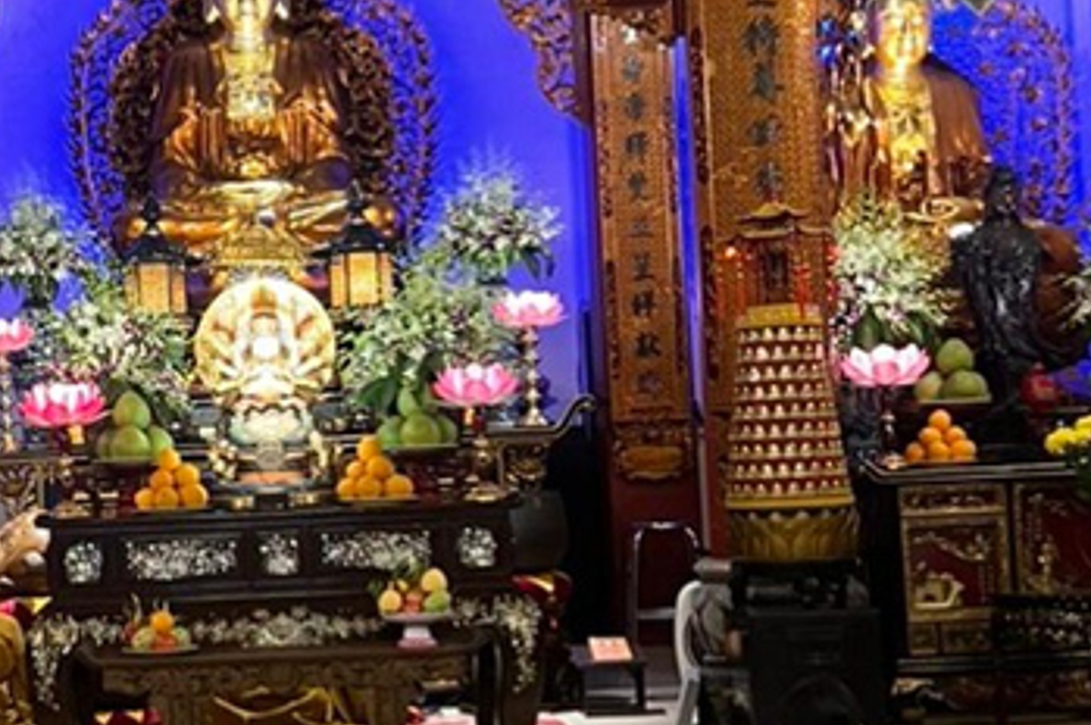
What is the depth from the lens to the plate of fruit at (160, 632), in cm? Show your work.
Edges: (125, 636), (192, 636)
Actual size parallel to the image plane ≈ 20.5 cm
Size in the image = 192 - 125 = 67 px
Focal length ≈ 2610 px
Distance = focal length · actual size / size in the image = 2610 · 20.5 / 67 = 798.6 cm
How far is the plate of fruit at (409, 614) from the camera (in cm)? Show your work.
Edges: (424, 568), (424, 650)
Actual size parallel to the image plane ≈ 25.2 cm
Size in the image = 650 - 568 = 82 px
Distance = focal length · actual size / size in the image = 2610 · 25.2 / 82 = 802.1 cm
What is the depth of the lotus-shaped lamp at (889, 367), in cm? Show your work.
Edges: (838, 367), (929, 367)
Actual size parallel to the image plane ≈ 33.6 cm
Size in the image = 929 - 838 = 91 px
Distance = focal length · actual size / size in the image = 2610 · 33.6 / 91 = 963.7 cm
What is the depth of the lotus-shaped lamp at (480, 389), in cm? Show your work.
Edges: (431, 390), (518, 380)
Actual size parallel to the image plane ≈ 33.0 cm
Size in the image = √((518 - 431)² + (390 - 380)²) = 88 px
Distance = focal length · actual size / size in the image = 2610 · 33.0 / 88 = 978.8 cm
